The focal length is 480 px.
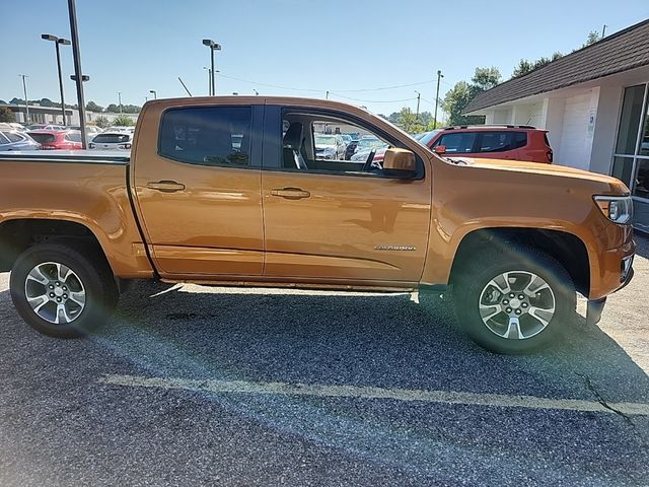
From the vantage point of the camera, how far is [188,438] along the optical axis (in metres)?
2.79

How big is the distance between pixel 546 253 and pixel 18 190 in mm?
4302

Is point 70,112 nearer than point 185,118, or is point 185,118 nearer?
point 185,118

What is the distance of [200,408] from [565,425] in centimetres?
231

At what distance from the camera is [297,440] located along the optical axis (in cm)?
279

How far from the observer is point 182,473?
2504mm

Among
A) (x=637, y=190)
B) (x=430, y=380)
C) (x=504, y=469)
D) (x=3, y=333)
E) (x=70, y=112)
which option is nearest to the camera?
(x=504, y=469)

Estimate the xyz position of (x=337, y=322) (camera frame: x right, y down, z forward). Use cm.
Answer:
(12, 75, 455)

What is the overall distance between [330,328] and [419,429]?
163 centimetres

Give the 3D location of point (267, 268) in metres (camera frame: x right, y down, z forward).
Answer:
(-0.48, 0.21, 3.95)

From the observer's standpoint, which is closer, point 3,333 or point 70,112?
point 3,333

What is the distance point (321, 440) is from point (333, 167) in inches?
122

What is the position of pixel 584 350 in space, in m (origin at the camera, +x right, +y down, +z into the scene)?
(2.20, 0.90, 4.02)

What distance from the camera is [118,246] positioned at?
3.90m

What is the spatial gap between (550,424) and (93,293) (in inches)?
141

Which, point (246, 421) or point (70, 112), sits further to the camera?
point (70, 112)

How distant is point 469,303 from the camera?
375 centimetres

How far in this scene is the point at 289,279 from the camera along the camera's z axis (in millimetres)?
3984

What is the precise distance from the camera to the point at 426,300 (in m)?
5.19

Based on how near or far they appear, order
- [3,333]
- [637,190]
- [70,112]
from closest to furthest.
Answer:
[3,333] < [637,190] < [70,112]

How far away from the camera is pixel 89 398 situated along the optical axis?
320 cm

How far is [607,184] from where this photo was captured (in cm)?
366

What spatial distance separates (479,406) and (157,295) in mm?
3571
